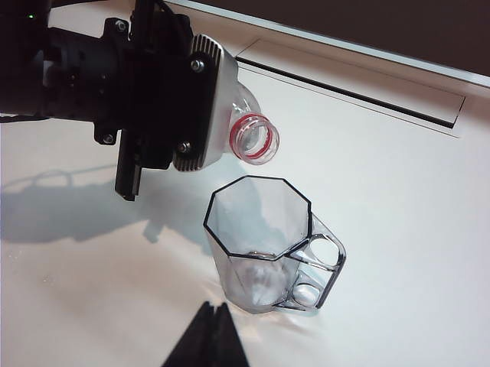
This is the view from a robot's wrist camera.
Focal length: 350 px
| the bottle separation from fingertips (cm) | 14.6 |
